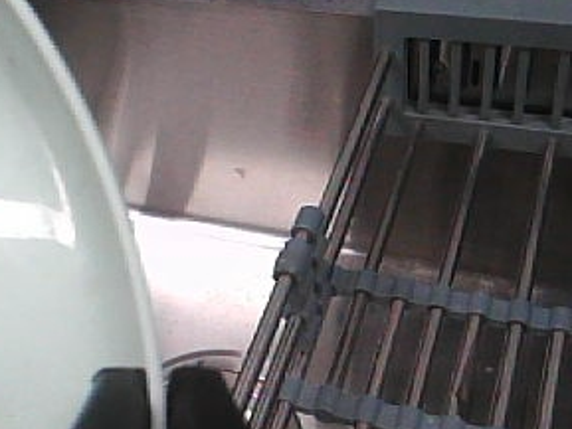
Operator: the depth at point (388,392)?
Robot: Around 453 mm.
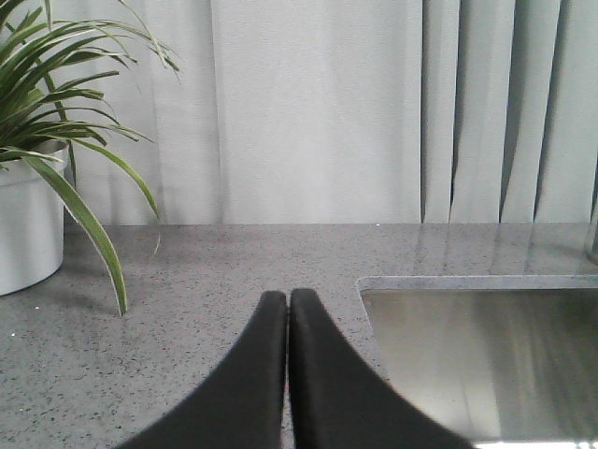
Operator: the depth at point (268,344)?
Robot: Around 87 mm.
